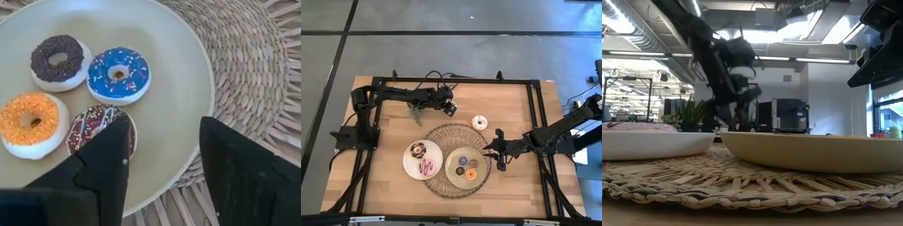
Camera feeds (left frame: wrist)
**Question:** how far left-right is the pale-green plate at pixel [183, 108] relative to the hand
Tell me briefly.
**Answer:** Estimate: 2.3 cm right.

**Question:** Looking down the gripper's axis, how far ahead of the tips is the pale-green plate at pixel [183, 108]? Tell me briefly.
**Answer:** Approx. 10.5 cm.

